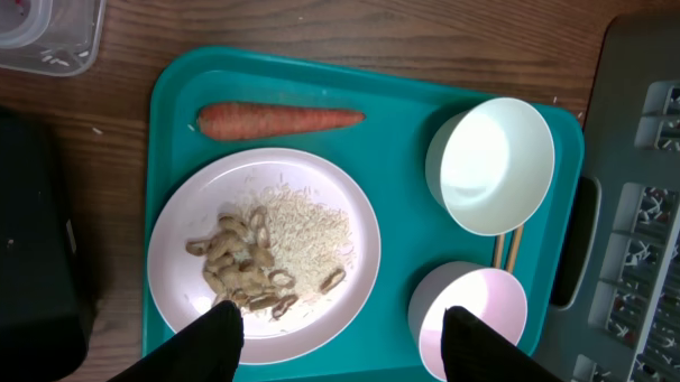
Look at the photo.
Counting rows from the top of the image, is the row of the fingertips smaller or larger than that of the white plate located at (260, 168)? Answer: larger
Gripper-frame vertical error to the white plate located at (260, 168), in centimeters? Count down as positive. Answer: 3.9
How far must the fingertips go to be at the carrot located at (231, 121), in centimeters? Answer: 19.8
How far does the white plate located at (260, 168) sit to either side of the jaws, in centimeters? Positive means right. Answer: -6.5
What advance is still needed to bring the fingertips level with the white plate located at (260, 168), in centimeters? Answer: 19.7
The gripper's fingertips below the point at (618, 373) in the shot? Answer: no
